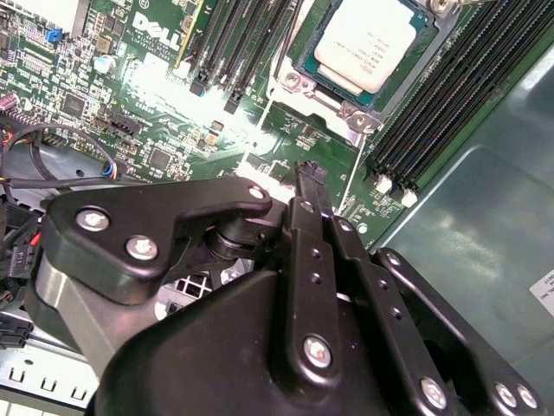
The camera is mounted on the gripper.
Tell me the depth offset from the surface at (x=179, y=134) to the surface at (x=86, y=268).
My estimate is -15 cm.

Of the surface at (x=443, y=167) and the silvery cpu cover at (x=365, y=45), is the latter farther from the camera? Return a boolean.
false

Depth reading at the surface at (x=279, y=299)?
The camera is 8 cm from the surface at (x=279, y=299).

